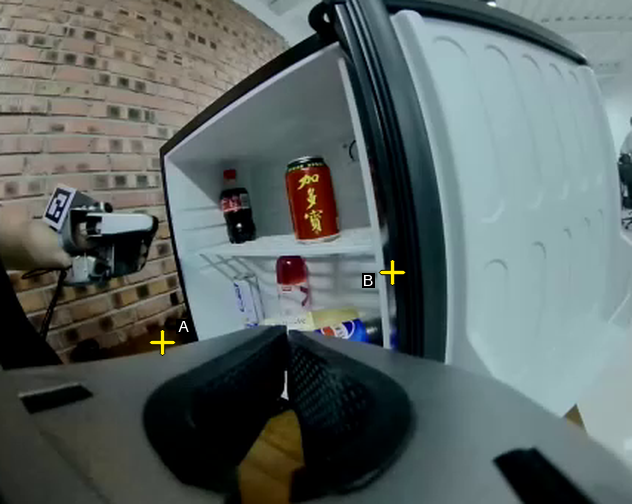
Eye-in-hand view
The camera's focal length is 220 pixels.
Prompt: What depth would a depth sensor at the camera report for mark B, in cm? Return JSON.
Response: {"estimate_cm": 14.1}

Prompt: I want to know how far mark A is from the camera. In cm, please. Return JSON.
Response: {"estimate_cm": 55.6}

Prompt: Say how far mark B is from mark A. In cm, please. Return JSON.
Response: {"estimate_cm": 69.2}

